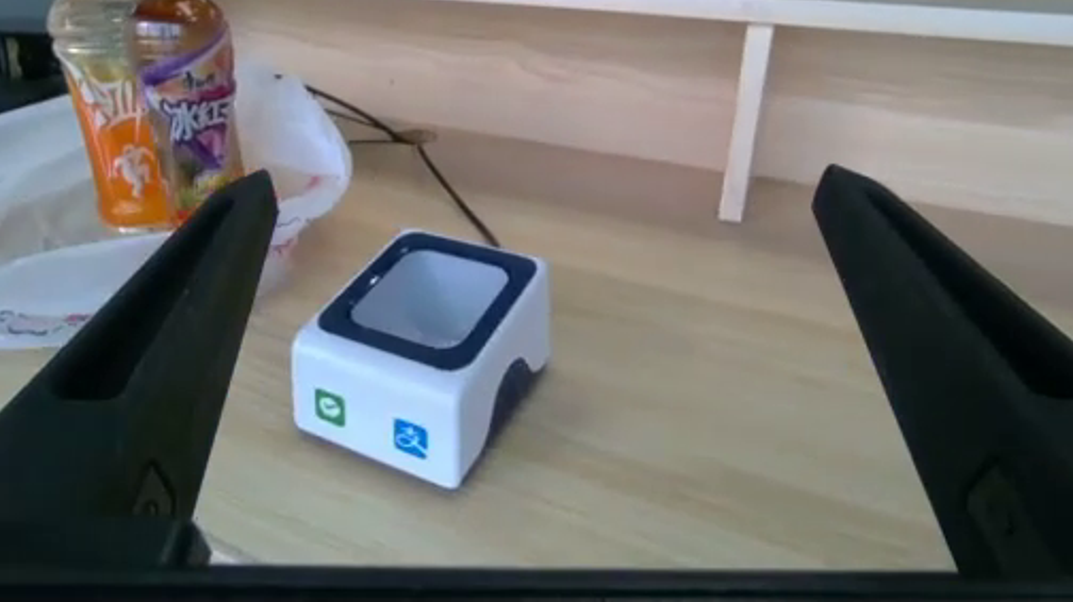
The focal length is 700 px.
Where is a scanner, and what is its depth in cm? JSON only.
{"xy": [424, 358], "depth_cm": 31.8}
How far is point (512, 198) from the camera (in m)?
0.606
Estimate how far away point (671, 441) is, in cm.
35.0
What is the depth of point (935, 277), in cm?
9.4
